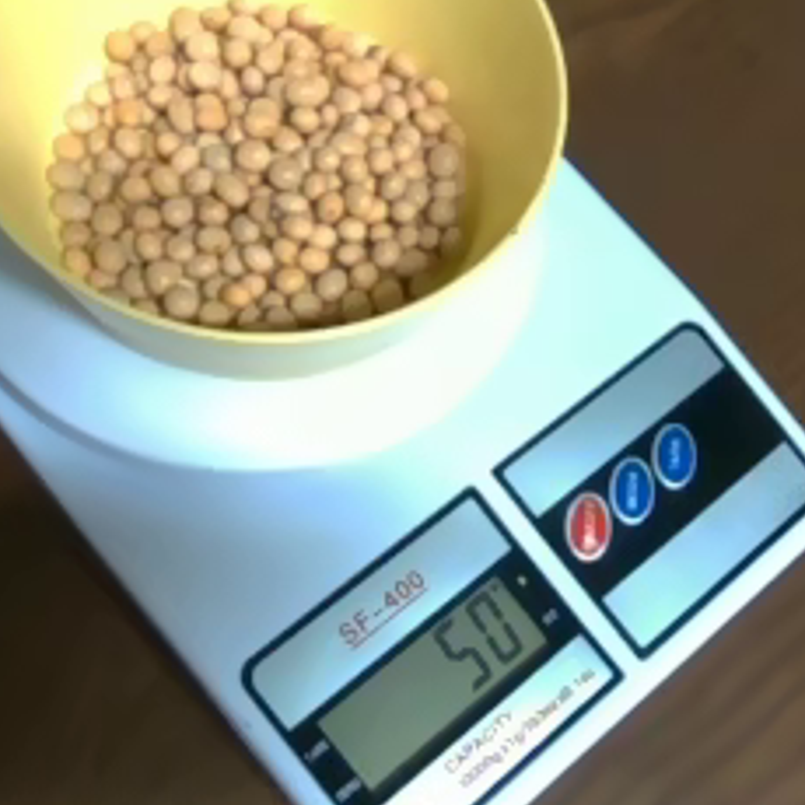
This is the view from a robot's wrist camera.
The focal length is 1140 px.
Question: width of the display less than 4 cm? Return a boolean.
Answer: True

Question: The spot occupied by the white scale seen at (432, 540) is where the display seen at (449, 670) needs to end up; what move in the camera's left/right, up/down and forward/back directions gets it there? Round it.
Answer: 0 cm to the left, 3 cm up and 1 cm forward.

